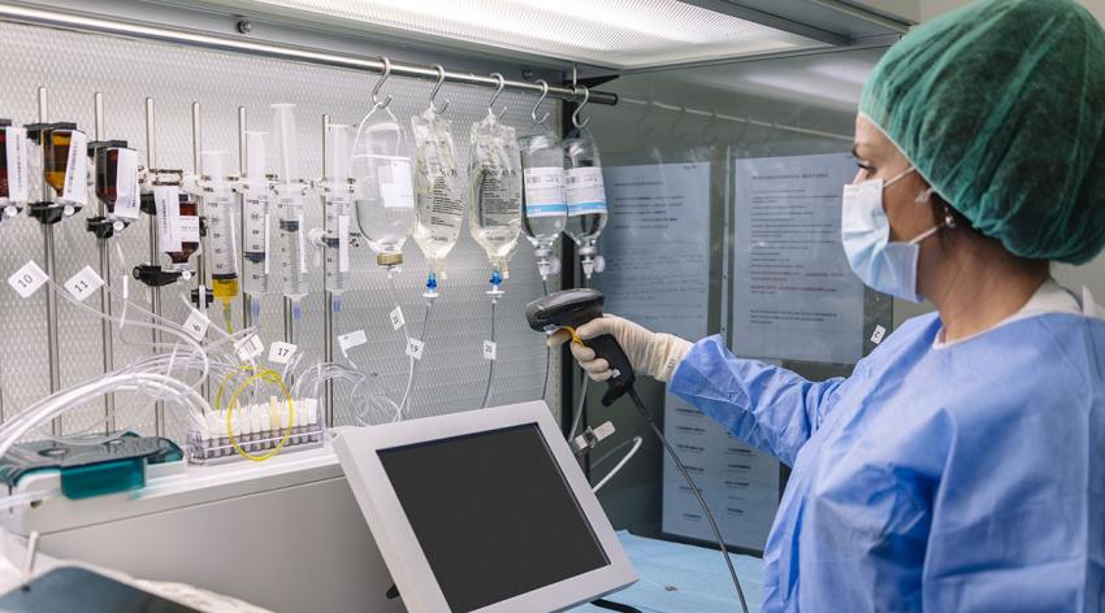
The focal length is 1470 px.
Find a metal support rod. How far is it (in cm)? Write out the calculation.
Position in the image: (50, 272)
Edge pixels: (42, 87), (57, 435)
Size in the image = √((57 − 42)² + (435 − 87)²) = 348 px
Real size ≈ 38.7 cm
Depth = focal length × real size / size in the image = 1470 × 38.7 / 348 = 163.5 cm
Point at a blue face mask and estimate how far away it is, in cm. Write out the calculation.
Position in the image: (878, 243)
Edge pixels: (854, 185), (902, 299)
Size in the image = √((902 − 854)² + (299 − 185)²) = 124 px
Real size ≈ 12.2 cm
Depth = focal length × real size / size in the image = 1470 × 12.2 / 124 = 144.6 cm
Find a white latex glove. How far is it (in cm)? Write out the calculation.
Position in the image: (631, 342)
Edge pixels: (549, 338), (685, 355)
Size in the image = √((685 − 549)² + (355 − 338)²) = 137 px
Real size ≈ 17.1 cm
Depth = focal length × real size / size in the image = 1470 × 17.1 / 137 = 183.5 cm
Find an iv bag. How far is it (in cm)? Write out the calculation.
Position in the image: (436, 190)
Edge pixels: (430, 109), (442, 277)
Size in the image = √((442 − 430)² + (277 − 109)²) = 168 px
Real size ≈ 21.6 cm
Depth = focal length × real size / size in the image = 1470 × 21.6 / 168 = 189.0 cm
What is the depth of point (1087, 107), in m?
1.337
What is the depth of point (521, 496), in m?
1.609
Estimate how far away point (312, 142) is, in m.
1.885
